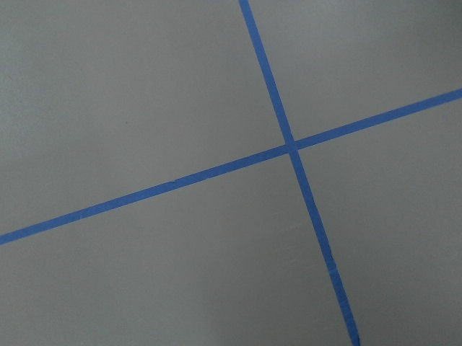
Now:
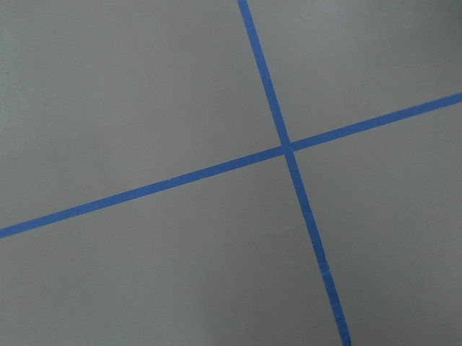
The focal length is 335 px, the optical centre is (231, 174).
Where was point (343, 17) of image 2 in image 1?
[345, 14]
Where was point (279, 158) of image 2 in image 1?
[283, 156]
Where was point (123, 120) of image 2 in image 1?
[127, 122]
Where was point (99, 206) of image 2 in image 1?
[105, 209]
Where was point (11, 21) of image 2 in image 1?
[12, 25]
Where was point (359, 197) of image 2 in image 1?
[364, 195]
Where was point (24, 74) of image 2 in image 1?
[27, 78]
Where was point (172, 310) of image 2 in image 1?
[180, 311]
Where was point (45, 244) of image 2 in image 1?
[51, 247]
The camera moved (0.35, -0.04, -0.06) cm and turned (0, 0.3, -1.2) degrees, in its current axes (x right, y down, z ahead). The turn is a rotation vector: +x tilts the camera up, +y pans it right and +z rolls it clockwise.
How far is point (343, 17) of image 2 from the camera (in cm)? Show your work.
Match in image 1: (345, 14)
Lens distortion: small
Corrected for the turn = (345, 14) rotated by (0, -0.3, 1.2) degrees = (346, 17)
Shift in x = 346 - 343 = 3 px, too small to triangulate
Depth by eye: about 37.0 cm
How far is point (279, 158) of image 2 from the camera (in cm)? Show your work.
Match in image 1: (283, 156)
Lens distortion: small
Corrected for the turn = (283, 156) rotated by (0, -0.3, 1.2) degrees = (282, 157)
Shift in x = 282 - 279 = 3 px, too small to triangulate
Depth by eye: about 36.4 cm
